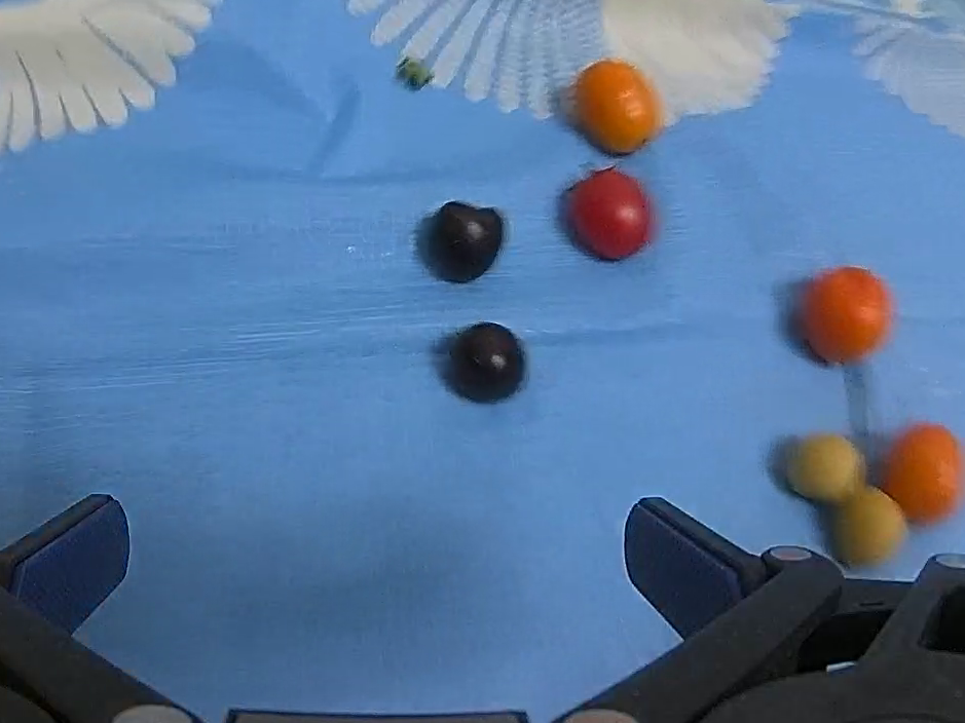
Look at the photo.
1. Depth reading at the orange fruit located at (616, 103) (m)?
0.29 meters
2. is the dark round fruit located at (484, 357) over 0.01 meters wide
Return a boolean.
true
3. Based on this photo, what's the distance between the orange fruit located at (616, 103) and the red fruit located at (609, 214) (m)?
0.06 meters
